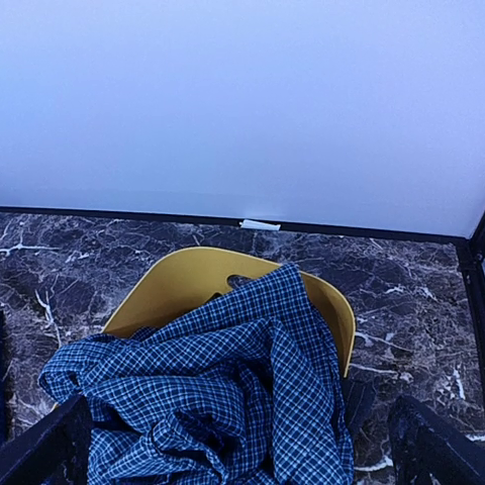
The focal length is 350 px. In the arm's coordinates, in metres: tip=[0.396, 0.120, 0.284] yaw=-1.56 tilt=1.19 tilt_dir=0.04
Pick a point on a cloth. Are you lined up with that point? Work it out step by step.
Cloth: pixel (226, 396)
Where the gripper would land if it went straight down: (254, 465)
Gap right in the image ≈ -0.016 m
Gap up in the image ≈ 0.041 m
Image right, in the arm's axes = (cos(yaw), sin(yaw)) = (cos(-1.56), sin(-1.56)) = (0.011, -1.000)
Image up, in the arm's axes = (-sin(yaw), cos(yaw)) = (1.000, 0.011)
Move = gap right × image right + gap up × image up = -0.016 × (0.011, -1.000) + 0.041 × (1.000, 0.011) = (0.041, 0.016) m
New position = tip + move = (0.396, 0.120) + (0.041, 0.016) = (0.437, 0.136) m
Length of the move = √(0.041² + 0.016²) = 0.044 m
Lined up (within 0.02 m)? 0.044 ≥ 0.02, so no
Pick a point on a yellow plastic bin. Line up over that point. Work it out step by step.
Yellow plastic bin: pixel (184, 278)
Where the gripper would land if it went straight down: (254, 465)
Gap right in the image ≈ -0.072 m
Gap up in the image ≈ 0.193 m
Image right, in the arm's axes = (cos(yaw), sin(yaw)) = (cos(-1.56), sin(-1.56)) = (0.011, -1.000)
Image up, in the arm's axes = (-sin(yaw), cos(yaw)) = (1.000, 0.011)
Move = gap right × image right + gap up × image up = -0.072 × (0.011, -1.000) + 0.193 × (1.000, 0.011) = (0.192, 0.074) m
New position = tip + move = (0.396, 0.120) + (0.192, 0.074) = (0.588, 0.194) m
Length of the move = √(0.192² + 0.074²) = 0.206 m
Lined up to begin with (within 0.02 m)? 0.206 ≥ 0.02, so no
